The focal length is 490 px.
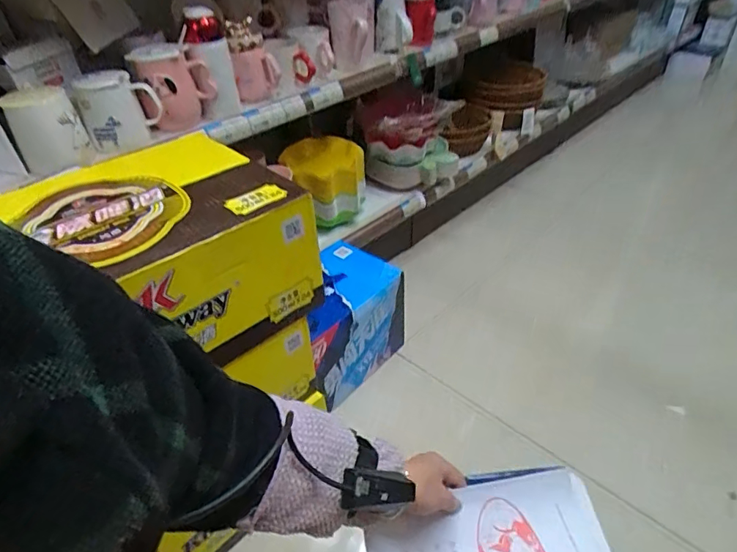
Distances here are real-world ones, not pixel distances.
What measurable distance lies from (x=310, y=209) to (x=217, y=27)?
481mm

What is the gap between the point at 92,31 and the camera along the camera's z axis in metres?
0.79

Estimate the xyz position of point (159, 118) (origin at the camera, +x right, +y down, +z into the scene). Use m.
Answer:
(-0.346, -0.260, 0.810)

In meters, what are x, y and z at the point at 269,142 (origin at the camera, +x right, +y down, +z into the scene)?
(-0.253, -0.341, 1.250)

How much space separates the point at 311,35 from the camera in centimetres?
110.0

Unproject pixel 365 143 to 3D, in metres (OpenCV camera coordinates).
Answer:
(-0.009, -0.346, 1.281)

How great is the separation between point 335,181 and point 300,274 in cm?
47.4

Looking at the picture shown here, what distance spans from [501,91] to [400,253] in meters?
0.69

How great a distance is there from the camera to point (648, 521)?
78.3 centimetres

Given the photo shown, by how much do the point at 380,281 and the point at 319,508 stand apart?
20.46 inches

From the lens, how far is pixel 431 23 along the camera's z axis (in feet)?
3.94

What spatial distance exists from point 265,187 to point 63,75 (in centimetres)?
44.9

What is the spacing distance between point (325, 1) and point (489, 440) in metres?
1.06

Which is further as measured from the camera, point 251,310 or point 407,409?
point 407,409

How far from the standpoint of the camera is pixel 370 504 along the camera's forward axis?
424 mm

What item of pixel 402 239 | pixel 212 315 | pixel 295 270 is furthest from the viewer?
pixel 402 239

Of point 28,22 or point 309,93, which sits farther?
point 309,93

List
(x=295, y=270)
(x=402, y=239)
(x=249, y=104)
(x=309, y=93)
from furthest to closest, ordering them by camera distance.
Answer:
(x=402, y=239) > (x=309, y=93) > (x=249, y=104) > (x=295, y=270)

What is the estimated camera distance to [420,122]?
3.939 feet

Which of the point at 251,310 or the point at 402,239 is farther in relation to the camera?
the point at 402,239

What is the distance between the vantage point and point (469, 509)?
58.1 centimetres

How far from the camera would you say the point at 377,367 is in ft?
3.33

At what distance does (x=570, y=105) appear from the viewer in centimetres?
184.2
